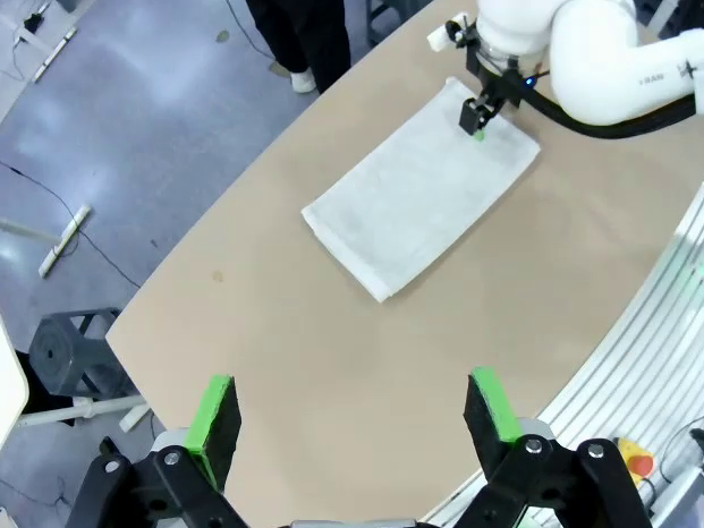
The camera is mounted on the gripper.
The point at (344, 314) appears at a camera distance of sixty centimetres.
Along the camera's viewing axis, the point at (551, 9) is thirty-one centimetres out.
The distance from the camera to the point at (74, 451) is one hundred sixty-one centimetres.
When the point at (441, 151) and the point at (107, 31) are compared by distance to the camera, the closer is the point at (441, 151).
